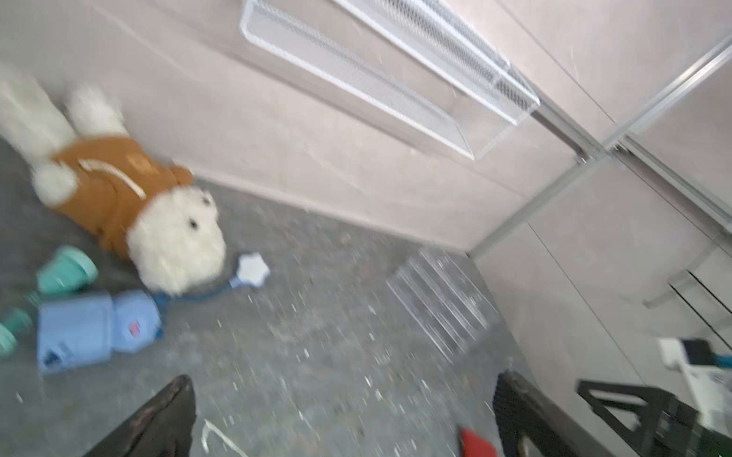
Q1. Measured from the camera, is the spot at (37, 263) farther than the spot at (517, 391)?
A1. yes

Q2. What's the as-the-crow-flies distance from the spot at (553, 338) to the spot at (517, 391)? Roughly is fine.
A2. approximately 90 cm

Q3. Let me know the depth of the spot at (553, 338). Roughly is fine.
A3. approximately 85 cm

Q4. Estimate depth: the spot at (528, 333). Roughly is fine.
A4. approximately 89 cm

